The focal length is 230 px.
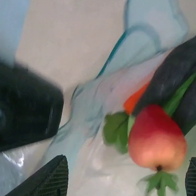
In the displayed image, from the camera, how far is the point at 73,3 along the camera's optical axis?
1.285 ft

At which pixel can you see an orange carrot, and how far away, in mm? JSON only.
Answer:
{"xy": [136, 100], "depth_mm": 317}

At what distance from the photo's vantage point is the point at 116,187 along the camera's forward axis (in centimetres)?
33.0

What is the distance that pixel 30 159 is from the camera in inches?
15.51

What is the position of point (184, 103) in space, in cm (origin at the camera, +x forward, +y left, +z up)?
(25.9, -10.3, -0.7)

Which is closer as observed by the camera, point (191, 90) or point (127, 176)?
point (191, 90)

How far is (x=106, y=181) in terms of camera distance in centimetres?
33.7

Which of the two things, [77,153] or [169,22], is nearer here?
[169,22]

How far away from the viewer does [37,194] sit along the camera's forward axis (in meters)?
0.077

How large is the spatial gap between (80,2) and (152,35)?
143 mm

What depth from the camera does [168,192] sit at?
299 mm

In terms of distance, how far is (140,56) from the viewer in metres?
0.334

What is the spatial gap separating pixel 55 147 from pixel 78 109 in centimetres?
7.3

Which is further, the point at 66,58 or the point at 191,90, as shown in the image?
the point at 66,58

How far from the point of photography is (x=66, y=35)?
39.1 cm

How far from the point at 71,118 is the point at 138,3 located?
21.2 centimetres

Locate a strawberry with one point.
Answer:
(157,139)

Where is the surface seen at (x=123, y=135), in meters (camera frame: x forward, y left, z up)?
(0.321, -0.038, -0.053)

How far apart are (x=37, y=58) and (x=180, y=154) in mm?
300
